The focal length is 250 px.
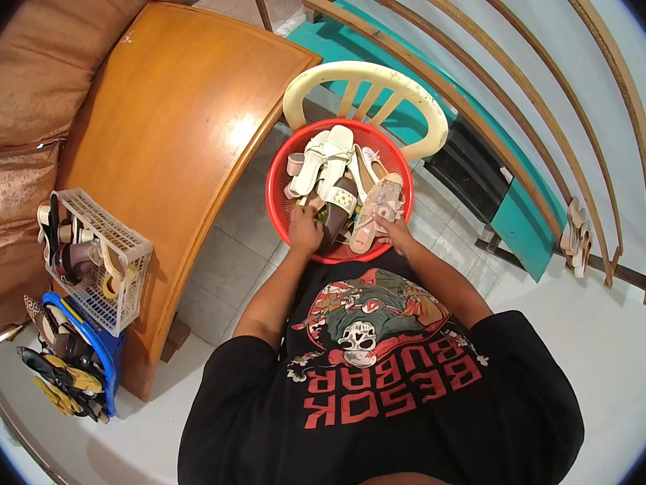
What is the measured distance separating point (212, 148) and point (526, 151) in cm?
112.8

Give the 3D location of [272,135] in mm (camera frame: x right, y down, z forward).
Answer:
(-272, -579, 1240)

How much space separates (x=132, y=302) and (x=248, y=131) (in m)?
0.65

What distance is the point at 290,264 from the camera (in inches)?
21.97

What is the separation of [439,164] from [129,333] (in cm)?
127.9

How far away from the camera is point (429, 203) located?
4.583 ft

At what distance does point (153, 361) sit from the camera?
723mm

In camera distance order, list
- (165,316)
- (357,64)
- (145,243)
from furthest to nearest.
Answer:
(165,316) → (145,243) → (357,64)

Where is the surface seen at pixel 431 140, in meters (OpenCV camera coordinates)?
(0.294, -0.275, 0.588)

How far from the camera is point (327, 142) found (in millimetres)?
702

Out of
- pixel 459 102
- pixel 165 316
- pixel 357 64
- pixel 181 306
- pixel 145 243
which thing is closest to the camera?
pixel 357 64

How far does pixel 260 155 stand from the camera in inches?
49.75

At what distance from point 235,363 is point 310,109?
1.30 metres

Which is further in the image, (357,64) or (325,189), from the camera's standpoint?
(325,189)

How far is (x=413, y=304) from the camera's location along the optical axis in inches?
12.78

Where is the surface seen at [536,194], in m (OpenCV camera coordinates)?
(0.705, -0.156, 0.580)

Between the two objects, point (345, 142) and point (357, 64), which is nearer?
point (357, 64)

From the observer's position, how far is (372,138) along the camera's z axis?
0.81 metres

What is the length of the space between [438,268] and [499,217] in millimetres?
610

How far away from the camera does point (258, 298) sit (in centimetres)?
45.8

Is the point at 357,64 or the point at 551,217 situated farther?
the point at 551,217

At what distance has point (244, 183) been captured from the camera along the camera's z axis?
50.76 inches

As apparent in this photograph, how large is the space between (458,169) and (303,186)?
1.871ft
